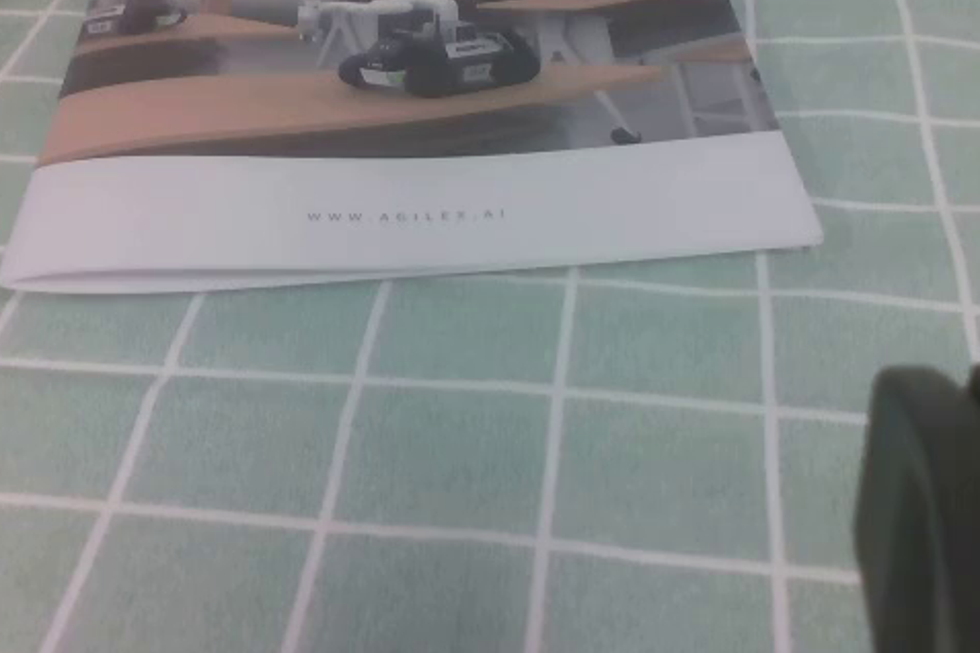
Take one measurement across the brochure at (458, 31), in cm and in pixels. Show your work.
Physical size ≈ 21.0 cm
Edges: (72, 58), (734, 13)
Size in pixels = √((734 - 72)² + (58 - 13)²) = 664 px
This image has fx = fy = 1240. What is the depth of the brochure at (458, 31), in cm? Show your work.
Distance = focal length · physical size / size in pixels = 1240 · 21.0 / 664 = 39.2 cm
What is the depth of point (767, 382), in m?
0.28
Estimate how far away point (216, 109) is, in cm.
36.9
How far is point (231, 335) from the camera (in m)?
0.31
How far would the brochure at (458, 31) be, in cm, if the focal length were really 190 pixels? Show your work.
Distance = focal length · physical size / size in pixels = 190 · 21.0 / 664 = 6.0 cm
